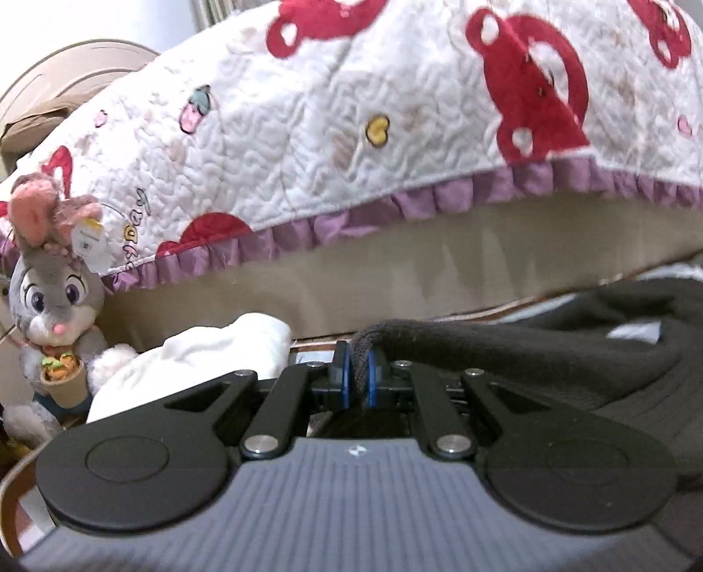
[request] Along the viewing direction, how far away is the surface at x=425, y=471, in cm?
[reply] 5.2cm from the camera.
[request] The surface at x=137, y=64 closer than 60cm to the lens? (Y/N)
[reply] N
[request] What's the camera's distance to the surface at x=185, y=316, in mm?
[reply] Close to 548mm.
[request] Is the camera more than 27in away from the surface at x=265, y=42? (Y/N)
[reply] N
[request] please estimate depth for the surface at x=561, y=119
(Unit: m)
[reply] Roughly 0.339m from the viewpoint.
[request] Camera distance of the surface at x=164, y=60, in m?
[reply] Around 0.410m.
